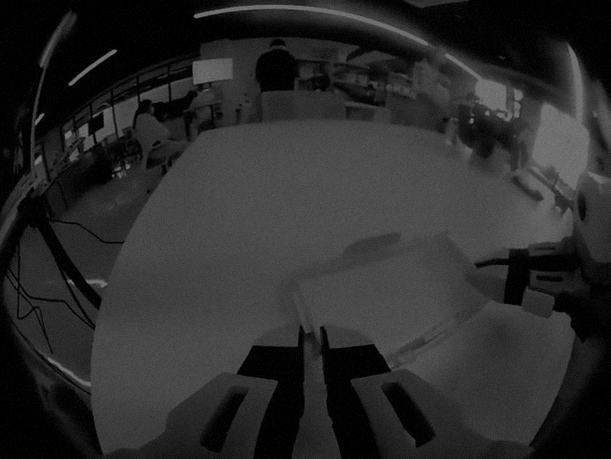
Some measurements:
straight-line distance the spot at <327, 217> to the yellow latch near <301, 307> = 13 cm
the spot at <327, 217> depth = 25 cm
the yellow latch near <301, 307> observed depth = 15 cm
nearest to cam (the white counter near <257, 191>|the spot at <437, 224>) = The spot at <437, 224>
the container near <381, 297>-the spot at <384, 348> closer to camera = The spot at <384, 348>
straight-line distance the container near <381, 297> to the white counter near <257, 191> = 23 cm
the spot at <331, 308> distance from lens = 15 cm
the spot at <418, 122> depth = 129 cm
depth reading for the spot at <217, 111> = 291 cm
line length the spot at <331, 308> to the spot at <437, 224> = 20 cm
